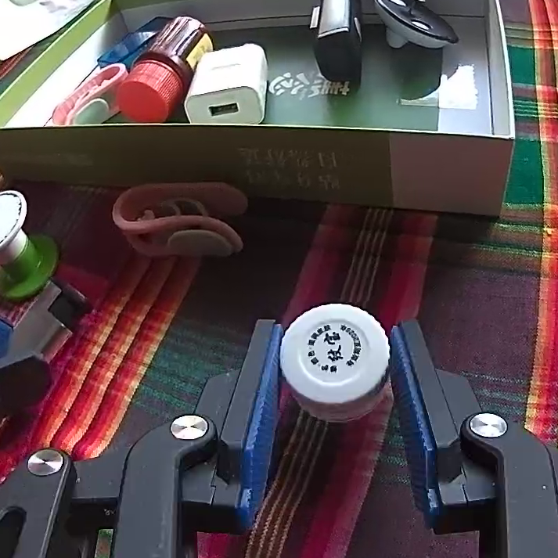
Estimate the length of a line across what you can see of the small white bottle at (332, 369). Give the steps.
Real size ≈ 3.0 cm
Opposite edges: (327, 421), (340, 303)
Size in pixels = sqrt((340 - 327)^2 + (421 - 303)^2) = 119 px
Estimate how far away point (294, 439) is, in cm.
12.0
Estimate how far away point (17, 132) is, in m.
0.18
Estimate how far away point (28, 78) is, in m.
0.22
